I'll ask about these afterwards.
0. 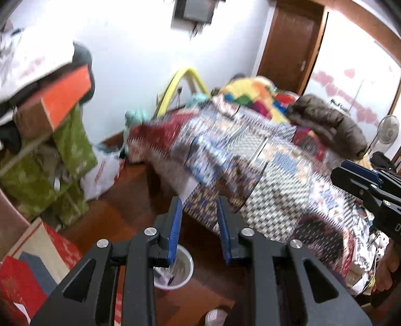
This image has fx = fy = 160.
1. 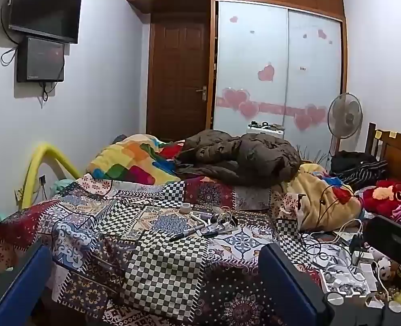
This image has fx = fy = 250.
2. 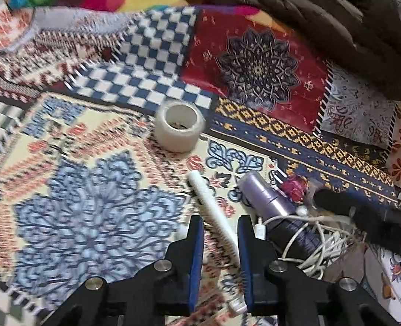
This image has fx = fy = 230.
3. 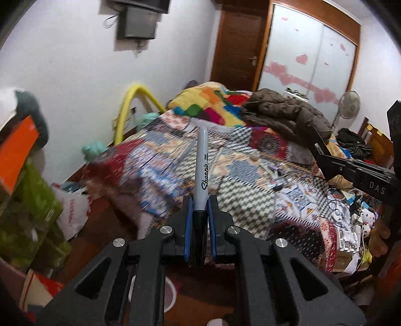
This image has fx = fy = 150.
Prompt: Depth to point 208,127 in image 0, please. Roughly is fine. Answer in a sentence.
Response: The depth of point 208,127 in image 0 is 562 millimeters.

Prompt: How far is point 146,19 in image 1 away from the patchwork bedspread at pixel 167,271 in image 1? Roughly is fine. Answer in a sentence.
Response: The vector from point 146,19 in image 1 to the patchwork bedspread at pixel 167,271 in image 1 has a length of 3346 millimeters.

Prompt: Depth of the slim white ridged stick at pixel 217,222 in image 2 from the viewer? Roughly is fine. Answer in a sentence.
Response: From where the picture was taken, the slim white ridged stick at pixel 217,222 in image 2 is about 149 millimeters away.

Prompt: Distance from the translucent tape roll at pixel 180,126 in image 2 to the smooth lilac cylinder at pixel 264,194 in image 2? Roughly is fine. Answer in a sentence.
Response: The direct distance between the smooth lilac cylinder at pixel 264,194 in image 2 and the translucent tape roll at pixel 180,126 in image 2 works out to 82 millimeters.

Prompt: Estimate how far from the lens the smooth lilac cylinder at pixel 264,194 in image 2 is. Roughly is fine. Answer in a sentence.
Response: The smooth lilac cylinder at pixel 264,194 in image 2 appears at a camera distance of 161 millimeters.

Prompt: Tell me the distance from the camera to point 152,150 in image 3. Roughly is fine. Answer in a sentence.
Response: The depth of point 152,150 in image 3 is 512 millimeters.

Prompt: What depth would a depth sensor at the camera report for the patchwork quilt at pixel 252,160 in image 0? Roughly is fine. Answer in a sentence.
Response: Measured from the camera, the patchwork quilt at pixel 252,160 in image 0 is 540 millimeters away.

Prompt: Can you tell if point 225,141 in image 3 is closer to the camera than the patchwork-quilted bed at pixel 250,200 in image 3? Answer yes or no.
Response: no

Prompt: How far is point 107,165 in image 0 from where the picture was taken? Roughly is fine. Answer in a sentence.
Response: In camera coordinates, point 107,165 in image 0 has a depth of 806 millimeters.

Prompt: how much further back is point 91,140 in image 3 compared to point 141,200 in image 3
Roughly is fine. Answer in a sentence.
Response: The depth offset of point 91,140 in image 3 relative to point 141,200 in image 3 is 554 millimeters.

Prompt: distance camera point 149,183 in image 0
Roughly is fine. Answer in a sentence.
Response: From where the picture was taken, point 149,183 in image 0 is about 798 millimeters away.

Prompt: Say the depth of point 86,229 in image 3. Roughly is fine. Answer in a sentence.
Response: The camera is separated from point 86,229 in image 3 by 670 millimeters.

